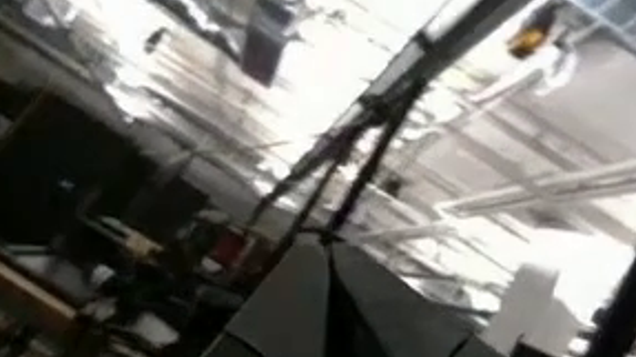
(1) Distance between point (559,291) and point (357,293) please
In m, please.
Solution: 4.98 m.
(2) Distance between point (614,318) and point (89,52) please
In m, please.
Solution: 4.61 m.
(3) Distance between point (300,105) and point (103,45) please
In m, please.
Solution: 1.43 m.
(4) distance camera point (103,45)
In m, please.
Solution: 4.86 m.
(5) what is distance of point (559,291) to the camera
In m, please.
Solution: 4.77 m.
